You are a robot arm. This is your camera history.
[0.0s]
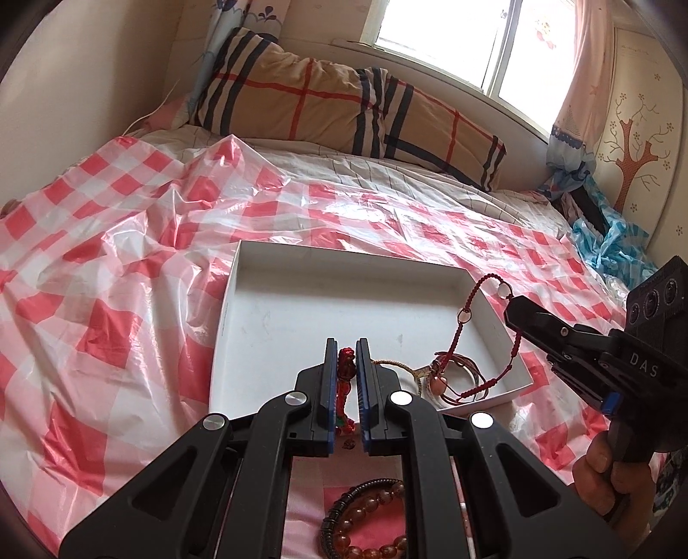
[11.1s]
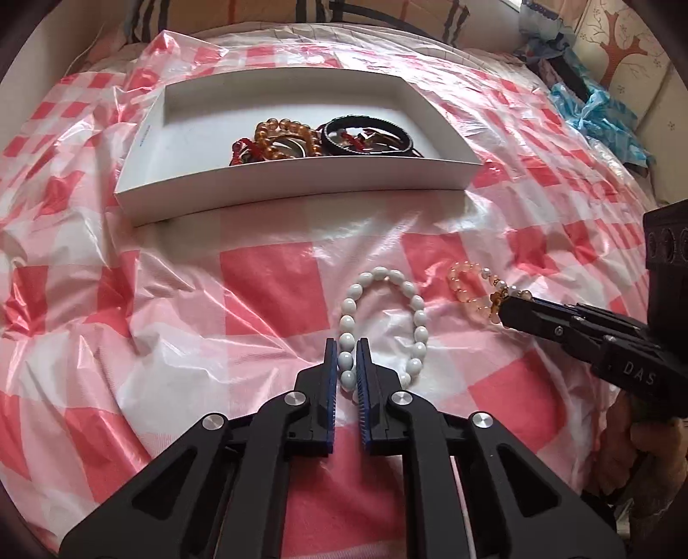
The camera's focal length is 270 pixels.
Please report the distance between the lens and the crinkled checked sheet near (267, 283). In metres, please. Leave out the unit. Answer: 0.139
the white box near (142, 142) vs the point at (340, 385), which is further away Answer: white box near (142, 142)
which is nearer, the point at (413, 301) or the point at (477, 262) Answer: point at (413, 301)
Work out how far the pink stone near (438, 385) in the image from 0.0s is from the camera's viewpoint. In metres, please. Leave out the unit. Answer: 0.209
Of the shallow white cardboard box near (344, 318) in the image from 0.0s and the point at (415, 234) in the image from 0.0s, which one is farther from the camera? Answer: point at (415, 234) in the image from 0.0s
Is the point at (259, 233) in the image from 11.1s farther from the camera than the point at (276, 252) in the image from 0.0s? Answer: nope
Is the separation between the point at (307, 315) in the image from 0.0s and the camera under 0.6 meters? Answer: yep
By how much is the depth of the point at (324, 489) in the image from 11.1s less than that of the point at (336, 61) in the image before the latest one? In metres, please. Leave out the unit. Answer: 0.664
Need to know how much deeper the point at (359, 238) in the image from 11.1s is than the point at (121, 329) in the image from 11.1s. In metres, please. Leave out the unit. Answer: 0.060
